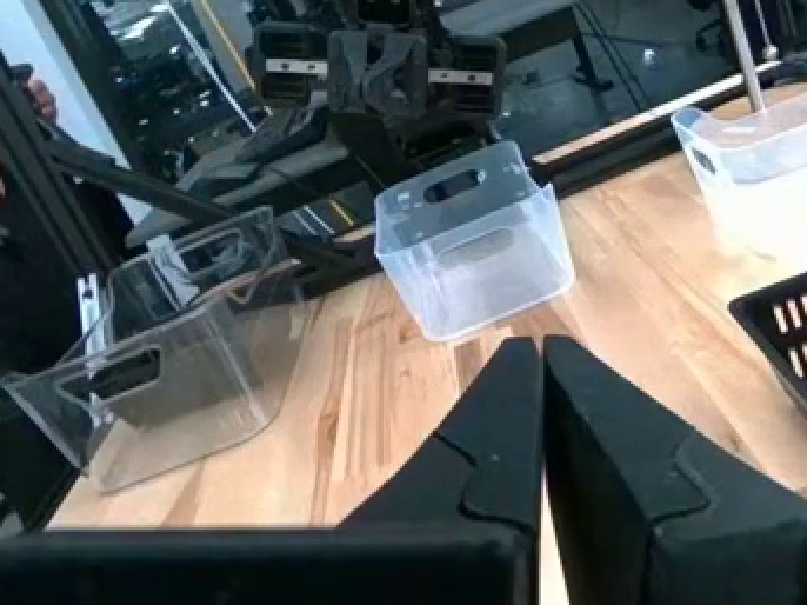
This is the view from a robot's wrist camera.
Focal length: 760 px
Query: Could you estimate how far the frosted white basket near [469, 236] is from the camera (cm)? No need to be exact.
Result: The camera is 54 centimeters from the frosted white basket near [469, 236].
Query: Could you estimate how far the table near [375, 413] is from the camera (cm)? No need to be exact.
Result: The camera is 51 centimeters from the table near [375, 413].
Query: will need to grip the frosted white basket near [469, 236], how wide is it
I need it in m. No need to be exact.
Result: Close to 0.13 meters.
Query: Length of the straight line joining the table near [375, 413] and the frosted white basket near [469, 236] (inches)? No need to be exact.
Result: ~5 inches
